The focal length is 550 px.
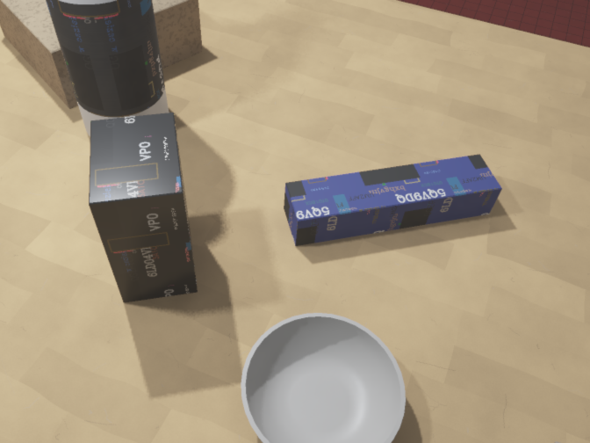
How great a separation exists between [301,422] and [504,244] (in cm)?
24.5

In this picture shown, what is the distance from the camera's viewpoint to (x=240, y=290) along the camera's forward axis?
0.454 meters

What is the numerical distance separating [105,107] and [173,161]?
179 mm

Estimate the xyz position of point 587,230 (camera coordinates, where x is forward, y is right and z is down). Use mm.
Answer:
(517, 266, 8)

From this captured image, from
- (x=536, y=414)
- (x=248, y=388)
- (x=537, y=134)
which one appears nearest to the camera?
(x=248, y=388)

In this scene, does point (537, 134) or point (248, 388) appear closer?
point (248, 388)

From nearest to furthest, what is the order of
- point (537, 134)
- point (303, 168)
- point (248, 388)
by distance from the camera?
1. point (248, 388)
2. point (303, 168)
3. point (537, 134)

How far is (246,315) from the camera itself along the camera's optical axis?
0.440 metres

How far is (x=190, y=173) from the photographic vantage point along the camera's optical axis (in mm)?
533

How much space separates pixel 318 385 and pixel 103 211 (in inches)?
7.70

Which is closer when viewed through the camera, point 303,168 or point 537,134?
point 303,168

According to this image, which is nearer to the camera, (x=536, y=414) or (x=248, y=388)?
(x=248, y=388)

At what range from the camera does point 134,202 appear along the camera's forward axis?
35.2cm

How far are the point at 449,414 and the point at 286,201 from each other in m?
0.215

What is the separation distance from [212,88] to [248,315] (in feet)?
0.953

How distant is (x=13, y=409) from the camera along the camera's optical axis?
381 mm

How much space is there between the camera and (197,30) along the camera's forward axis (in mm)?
632

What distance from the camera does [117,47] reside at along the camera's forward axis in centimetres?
46.4

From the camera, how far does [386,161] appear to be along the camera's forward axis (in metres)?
0.559

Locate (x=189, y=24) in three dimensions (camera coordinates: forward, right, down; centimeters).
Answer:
(61.9, -11.9, -22.2)

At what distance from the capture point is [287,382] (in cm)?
40.3

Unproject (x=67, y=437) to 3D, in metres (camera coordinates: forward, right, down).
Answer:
(0.372, -0.156, 0.148)

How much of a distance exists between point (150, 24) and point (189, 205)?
0.535 ft
